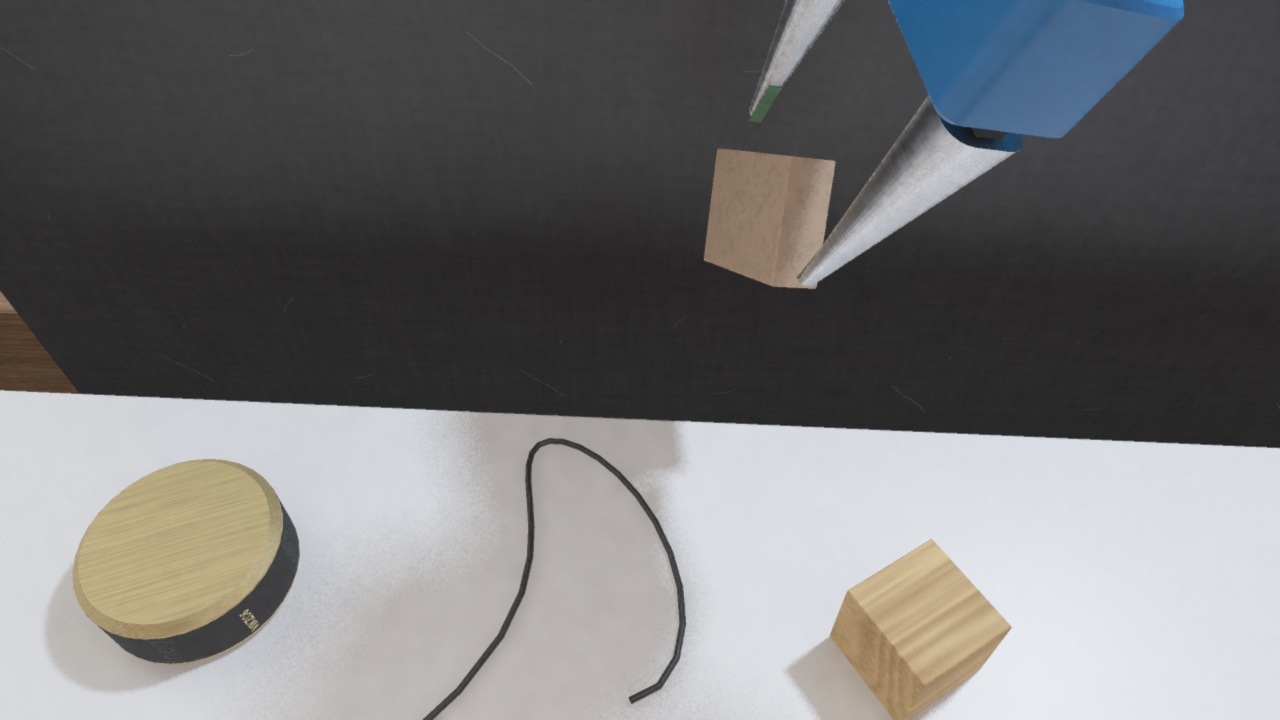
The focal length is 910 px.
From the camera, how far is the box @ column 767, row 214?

383 millimeters.

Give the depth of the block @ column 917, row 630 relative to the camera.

349 millimeters.

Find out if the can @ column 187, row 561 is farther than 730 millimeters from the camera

No.

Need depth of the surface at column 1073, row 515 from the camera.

432 millimeters.

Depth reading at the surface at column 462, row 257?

546 millimeters.

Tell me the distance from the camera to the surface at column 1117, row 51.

248 millimeters.

